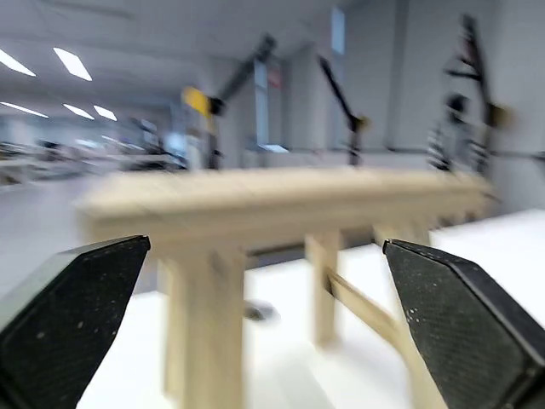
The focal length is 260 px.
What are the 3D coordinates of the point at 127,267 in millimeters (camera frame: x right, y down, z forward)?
(-47, 14, 84)

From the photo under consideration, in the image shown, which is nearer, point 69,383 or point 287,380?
point 69,383

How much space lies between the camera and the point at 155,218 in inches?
4.16

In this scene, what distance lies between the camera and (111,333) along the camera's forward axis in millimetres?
76

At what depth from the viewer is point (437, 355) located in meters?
0.068

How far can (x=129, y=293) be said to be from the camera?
0.086 m

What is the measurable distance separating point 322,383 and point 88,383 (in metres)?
0.287

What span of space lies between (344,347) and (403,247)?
0.309 metres

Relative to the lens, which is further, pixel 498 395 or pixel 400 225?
pixel 400 225

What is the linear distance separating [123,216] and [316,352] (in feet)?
1.029

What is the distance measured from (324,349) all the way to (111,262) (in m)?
0.330

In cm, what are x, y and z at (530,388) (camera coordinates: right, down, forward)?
(4.4, 2.8, 4.3)

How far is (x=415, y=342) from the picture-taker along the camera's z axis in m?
0.080

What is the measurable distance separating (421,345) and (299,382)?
26.6 cm

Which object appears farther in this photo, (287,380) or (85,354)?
(287,380)

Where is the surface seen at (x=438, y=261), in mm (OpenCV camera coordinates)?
(44, 10, 69)

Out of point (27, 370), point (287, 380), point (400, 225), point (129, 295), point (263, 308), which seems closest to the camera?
point (27, 370)

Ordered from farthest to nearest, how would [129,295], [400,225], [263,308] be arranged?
[263,308] → [400,225] → [129,295]

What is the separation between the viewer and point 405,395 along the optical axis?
28.0cm

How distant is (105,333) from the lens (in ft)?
0.243

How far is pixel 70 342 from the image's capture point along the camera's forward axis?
0.060 meters

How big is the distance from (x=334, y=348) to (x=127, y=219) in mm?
326

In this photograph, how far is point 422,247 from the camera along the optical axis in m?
0.082
